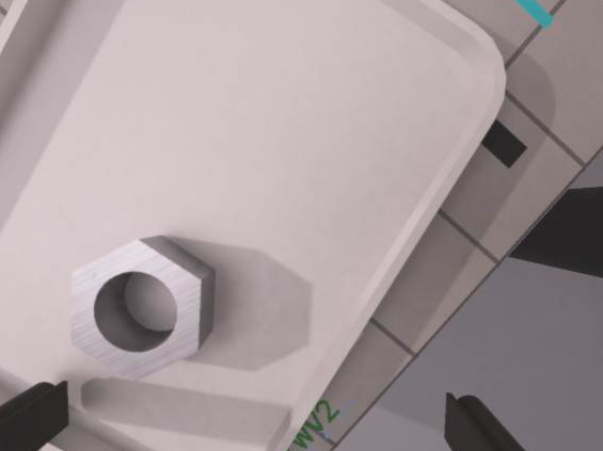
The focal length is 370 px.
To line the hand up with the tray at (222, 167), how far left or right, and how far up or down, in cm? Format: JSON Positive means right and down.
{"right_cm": -1.0, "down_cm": -6.8}
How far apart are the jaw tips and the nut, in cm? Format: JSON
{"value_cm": 4.6}
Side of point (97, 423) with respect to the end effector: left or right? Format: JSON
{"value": "left"}
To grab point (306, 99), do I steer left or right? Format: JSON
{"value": "right"}
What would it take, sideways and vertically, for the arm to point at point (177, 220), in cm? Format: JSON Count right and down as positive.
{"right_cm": -2.3, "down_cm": -5.3}
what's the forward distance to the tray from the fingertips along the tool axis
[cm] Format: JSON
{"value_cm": 0.7}
